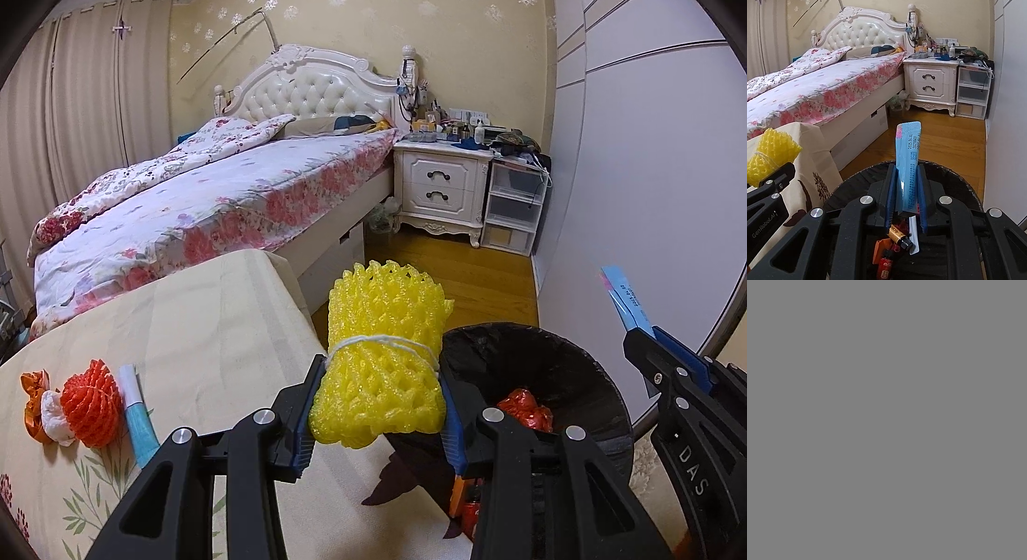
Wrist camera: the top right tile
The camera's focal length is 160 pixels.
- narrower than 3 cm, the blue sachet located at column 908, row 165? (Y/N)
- Y.
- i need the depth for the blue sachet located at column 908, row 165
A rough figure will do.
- 12 cm.
